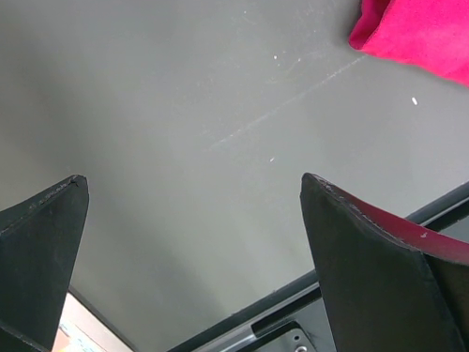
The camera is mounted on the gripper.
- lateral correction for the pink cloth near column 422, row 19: right
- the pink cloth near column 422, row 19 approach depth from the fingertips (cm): 16.0
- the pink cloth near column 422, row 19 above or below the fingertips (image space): above
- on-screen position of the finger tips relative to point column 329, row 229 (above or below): above
